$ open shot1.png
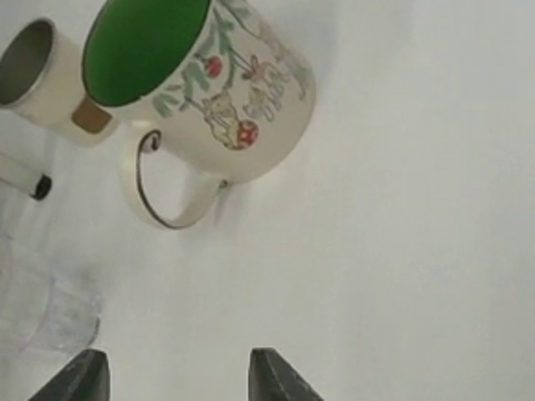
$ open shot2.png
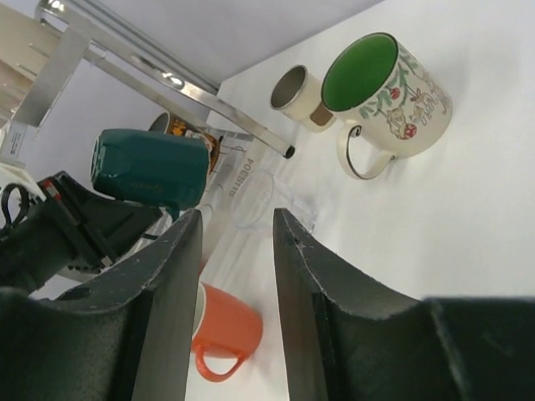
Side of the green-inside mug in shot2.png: right.
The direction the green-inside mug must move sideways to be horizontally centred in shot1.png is right.
